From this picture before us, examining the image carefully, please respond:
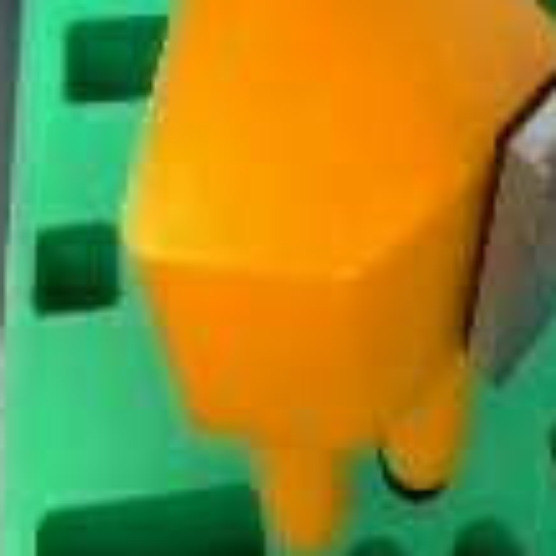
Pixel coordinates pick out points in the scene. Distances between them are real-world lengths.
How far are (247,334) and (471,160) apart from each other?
34mm

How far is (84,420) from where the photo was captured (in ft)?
0.77

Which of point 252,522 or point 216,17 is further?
point 252,522

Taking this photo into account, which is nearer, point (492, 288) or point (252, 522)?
point (492, 288)

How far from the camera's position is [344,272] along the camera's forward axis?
95 mm

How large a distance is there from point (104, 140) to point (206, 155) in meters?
0.19

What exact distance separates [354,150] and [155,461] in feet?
0.47

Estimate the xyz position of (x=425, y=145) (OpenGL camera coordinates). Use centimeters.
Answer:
(1.9, 1.3, -10.3)

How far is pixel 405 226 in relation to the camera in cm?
9.8

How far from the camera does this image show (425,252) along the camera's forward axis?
0.338ft

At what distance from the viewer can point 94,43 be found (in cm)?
32.1

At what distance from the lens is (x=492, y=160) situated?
0.10 metres

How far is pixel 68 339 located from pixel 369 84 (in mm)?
163

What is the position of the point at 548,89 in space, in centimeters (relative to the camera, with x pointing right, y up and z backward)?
(3.6, 1.9, -10.5)

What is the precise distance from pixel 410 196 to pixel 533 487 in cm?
15.2

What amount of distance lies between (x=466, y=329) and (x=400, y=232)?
33 millimetres

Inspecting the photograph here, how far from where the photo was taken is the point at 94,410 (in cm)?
23.6

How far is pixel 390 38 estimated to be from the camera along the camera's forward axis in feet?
0.37

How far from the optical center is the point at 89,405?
9.34 inches

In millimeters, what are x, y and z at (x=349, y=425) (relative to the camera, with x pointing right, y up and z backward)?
(11, -16, -116)
